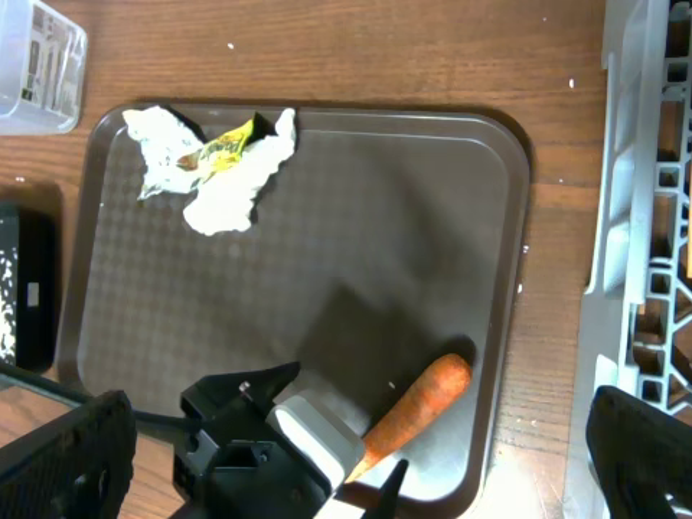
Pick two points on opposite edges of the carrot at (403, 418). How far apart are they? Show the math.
Real size ≈ 2.4 cm
Endpoints: (393, 408), (418, 434)
Apparent size = √((418 - 393)² + (434 - 408)²) = 36 px
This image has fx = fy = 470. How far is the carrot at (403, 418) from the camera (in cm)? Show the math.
Depth = focal length · real size / apparent size = 470 · 2.4 / 36 = 31.3 cm
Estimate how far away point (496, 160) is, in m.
0.34
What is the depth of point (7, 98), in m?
0.41
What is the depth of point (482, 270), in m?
0.34
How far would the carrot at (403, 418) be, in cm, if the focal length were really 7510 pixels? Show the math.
Depth = focal length · real size / apparent size = 7510 · 2.4 / 36 = 500.7 cm
